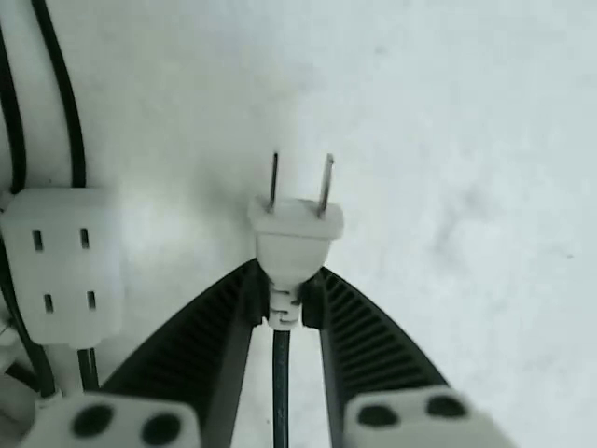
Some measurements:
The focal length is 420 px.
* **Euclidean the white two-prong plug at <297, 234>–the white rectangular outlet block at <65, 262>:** 69 millimetres
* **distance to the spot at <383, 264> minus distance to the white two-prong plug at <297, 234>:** 35 millimetres
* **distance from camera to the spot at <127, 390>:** 83 millimetres
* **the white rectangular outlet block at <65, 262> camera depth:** 125 millimetres
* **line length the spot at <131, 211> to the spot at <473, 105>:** 117 millimetres
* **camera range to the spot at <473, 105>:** 132 millimetres
